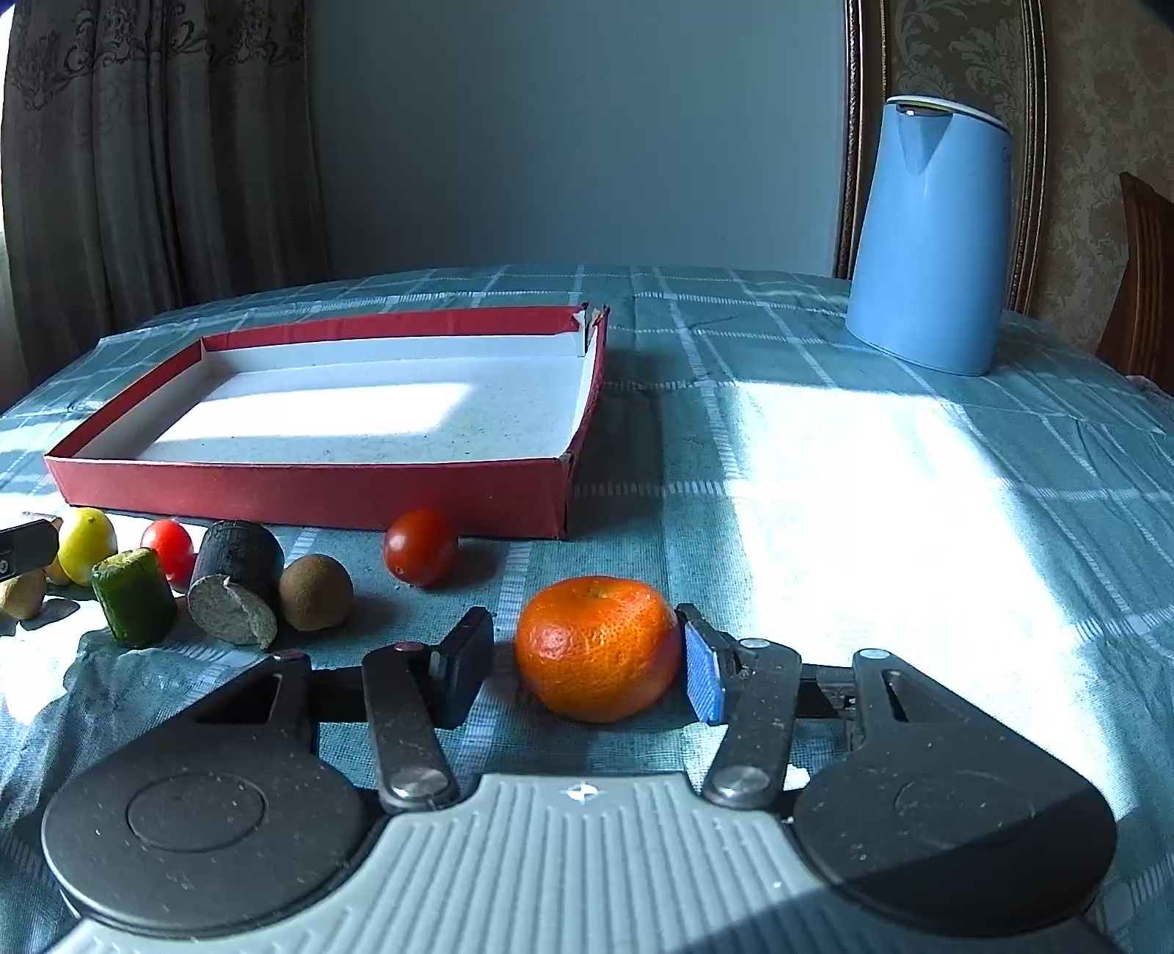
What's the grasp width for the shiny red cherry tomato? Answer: roughly 2.6 centimeters
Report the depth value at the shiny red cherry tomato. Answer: Roughly 17.9 centimeters.
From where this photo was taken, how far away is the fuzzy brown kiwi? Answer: It's roughly 15.9 centimeters from the lens.
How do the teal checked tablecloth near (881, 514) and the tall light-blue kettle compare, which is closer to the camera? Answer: The closer one is the teal checked tablecloth.
